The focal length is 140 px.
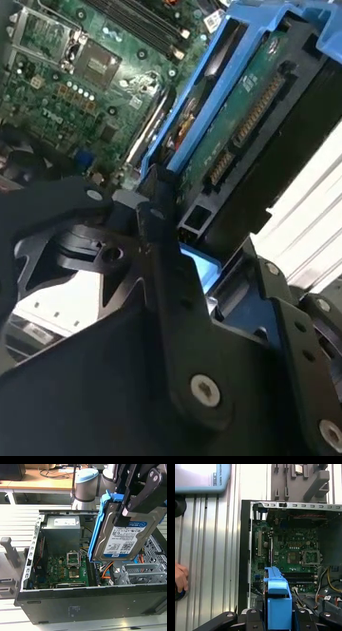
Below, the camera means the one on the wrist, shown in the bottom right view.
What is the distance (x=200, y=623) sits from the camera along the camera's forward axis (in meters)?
0.468

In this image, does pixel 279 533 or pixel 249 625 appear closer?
pixel 249 625

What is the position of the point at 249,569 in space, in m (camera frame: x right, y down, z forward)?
(-0.022, 0.052, 0.319)

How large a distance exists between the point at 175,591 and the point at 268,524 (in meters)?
0.359

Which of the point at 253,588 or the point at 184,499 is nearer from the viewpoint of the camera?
the point at 253,588

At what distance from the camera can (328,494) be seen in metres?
0.518

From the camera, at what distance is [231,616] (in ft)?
0.341

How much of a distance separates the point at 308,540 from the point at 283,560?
11.2 cm

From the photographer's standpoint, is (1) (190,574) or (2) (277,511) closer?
(2) (277,511)

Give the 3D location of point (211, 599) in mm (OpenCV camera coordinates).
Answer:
(-160, 178, 477)

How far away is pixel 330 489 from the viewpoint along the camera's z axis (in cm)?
52.0

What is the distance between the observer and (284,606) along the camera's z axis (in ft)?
0.384

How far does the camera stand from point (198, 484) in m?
0.487

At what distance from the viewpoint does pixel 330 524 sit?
1.321ft

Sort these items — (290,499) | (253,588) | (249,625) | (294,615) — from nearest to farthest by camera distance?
1. (249,625)
2. (294,615)
3. (253,588)
4. (290,499)

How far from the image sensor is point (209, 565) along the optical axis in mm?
489

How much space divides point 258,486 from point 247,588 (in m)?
0.386

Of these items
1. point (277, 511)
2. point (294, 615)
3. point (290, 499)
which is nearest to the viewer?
point (294, 615)

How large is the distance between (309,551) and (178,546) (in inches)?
17.89

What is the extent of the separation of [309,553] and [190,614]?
1.492 feet

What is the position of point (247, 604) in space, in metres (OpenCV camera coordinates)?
(-0.024, 0.128, 0.309)

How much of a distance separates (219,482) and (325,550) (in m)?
0.422

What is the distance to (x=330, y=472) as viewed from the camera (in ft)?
1.735
